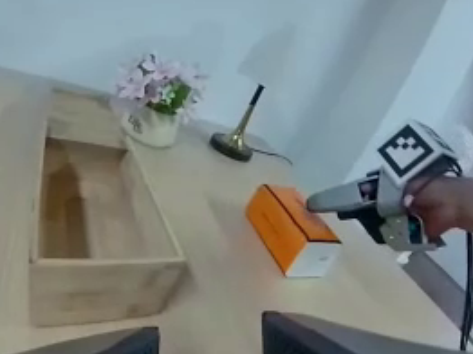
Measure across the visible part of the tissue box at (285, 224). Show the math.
True size ~ 17.3 cm
Opposite edges: (257, 190), (326, 274)
Size in pixels = sqrt((326 - 257)**2 + (274 - 190)**2) = 109 px
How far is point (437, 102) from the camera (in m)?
1.004
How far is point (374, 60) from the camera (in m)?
0.983
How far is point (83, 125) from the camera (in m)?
0.348
